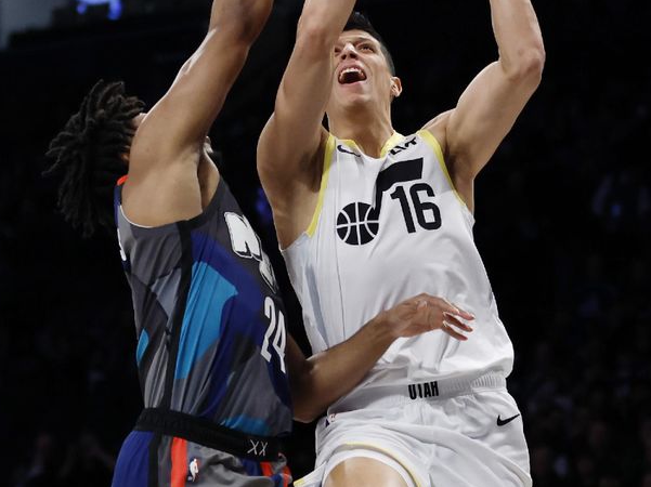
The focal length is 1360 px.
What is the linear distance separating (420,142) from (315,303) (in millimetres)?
693

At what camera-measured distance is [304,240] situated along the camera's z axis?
4.71m

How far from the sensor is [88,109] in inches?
170

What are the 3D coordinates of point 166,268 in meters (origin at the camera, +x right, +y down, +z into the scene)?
(-0.48, 0.08, 4.08)

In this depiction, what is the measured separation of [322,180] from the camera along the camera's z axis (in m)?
4.77

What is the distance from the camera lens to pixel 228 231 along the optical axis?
13.8 ft

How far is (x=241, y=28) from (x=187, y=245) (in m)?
0.68

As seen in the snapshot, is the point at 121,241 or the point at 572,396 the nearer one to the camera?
the point at 121,241

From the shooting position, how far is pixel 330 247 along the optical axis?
4645mm

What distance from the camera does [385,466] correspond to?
4280mm

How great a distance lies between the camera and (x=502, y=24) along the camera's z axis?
4.69 metres

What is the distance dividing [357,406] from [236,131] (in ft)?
36.4

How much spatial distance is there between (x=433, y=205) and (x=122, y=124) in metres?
1.10

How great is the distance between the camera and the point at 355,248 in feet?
15.1

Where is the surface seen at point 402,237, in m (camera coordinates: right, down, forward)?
(0.26, -0.02, 4.59)

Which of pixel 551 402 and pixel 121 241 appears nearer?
pixel 121 241

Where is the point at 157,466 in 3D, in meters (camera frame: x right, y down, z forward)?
(-0.49, 0.65, 3.96)

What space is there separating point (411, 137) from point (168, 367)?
4.52 ft

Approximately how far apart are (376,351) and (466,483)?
1.71 feet

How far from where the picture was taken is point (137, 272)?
4130 mm

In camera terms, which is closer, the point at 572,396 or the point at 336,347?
the point at 336,347
